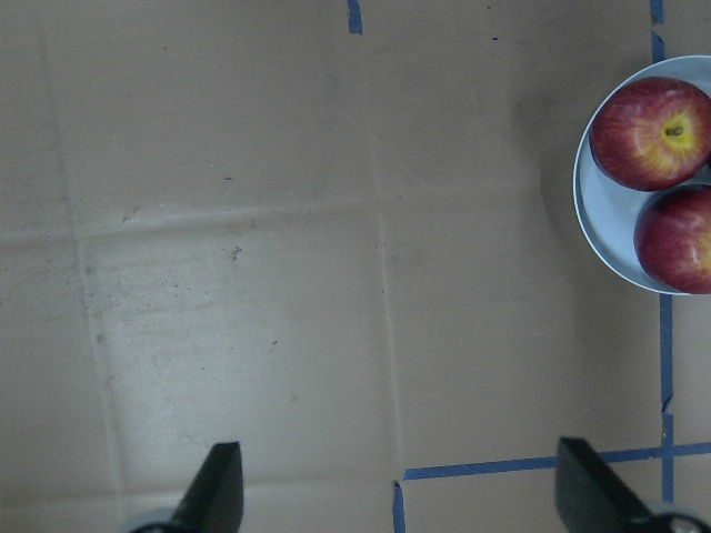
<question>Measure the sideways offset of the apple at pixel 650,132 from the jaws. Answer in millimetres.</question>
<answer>The side-to-side move that centers the gripper on the apple at pixel 650,132 is 180mm to the right.</answer>
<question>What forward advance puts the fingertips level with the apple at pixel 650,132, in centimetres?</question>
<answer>In the gripper's forward direction, the gap from the tips to the apple at pixel 650,132 measures 19.7cm.</answer>
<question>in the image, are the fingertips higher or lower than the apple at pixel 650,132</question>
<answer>In the image, the fingertips appear lower than the apple at pixel 650,132.</answer>
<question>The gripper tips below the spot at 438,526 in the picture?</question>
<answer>No.</answer>
